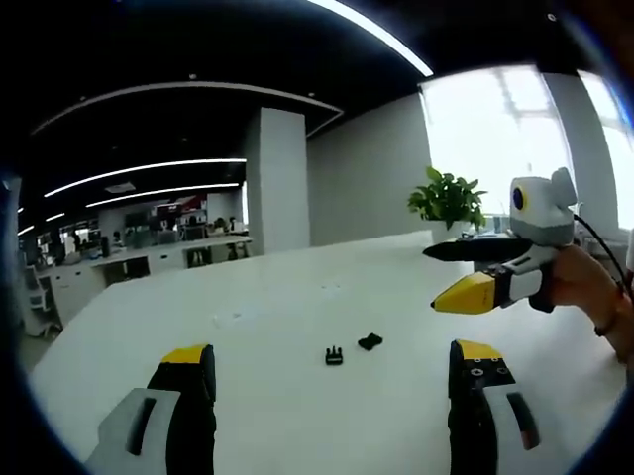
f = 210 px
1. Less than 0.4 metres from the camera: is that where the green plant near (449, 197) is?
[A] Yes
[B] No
B
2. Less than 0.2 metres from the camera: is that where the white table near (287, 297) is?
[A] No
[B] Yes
A
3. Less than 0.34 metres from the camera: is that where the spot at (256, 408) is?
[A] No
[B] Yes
B
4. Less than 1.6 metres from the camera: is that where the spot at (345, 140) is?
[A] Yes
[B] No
B
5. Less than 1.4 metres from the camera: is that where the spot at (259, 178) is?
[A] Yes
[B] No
B
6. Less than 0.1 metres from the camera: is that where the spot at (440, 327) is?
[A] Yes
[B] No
B
